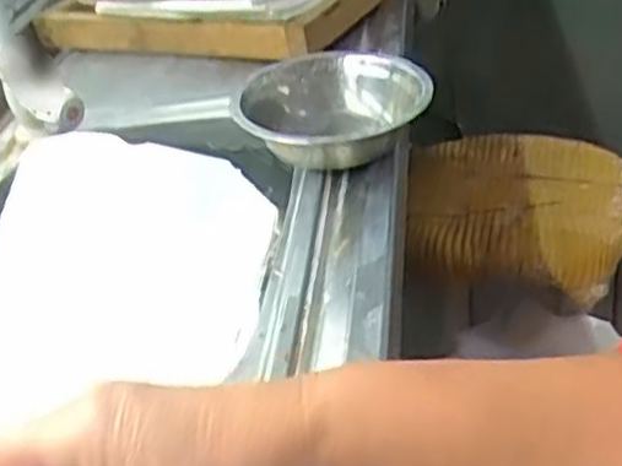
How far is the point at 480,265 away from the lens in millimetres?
982

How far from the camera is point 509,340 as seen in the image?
1.025 metres

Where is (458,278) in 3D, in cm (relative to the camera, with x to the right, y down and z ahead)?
(17.5, 5.5, 99.8)

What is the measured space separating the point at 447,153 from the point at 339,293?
0.694 m

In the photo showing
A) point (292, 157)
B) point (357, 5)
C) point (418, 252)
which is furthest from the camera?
point (418, 252)

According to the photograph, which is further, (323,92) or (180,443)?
(323,92)

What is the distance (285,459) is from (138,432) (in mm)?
51

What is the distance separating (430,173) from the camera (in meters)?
1.144

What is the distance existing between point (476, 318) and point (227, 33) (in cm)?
44.5

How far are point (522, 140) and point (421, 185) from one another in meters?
0.156

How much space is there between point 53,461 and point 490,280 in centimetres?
75.4

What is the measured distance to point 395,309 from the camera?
548 millimetres

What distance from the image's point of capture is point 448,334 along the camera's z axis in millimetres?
1030

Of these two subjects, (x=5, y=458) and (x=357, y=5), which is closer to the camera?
(x=5, y=458)

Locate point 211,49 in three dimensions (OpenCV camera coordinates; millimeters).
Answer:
(-115, -212, 982)

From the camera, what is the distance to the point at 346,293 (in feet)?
1.833

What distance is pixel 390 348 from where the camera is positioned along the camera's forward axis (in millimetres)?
513

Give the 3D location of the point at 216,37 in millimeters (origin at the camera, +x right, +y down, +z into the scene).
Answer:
(-107, -223, 967)

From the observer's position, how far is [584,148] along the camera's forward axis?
1.128 m

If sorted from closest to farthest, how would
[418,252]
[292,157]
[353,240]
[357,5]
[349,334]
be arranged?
1. [349,334]
2. [353,240]
3. [292,157]
4. [357,5]
5. [418,252]

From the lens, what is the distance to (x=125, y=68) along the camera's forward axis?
3.218 ft

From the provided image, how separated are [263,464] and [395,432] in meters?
0.047

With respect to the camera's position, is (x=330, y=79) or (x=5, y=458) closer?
(x=5, y=458)
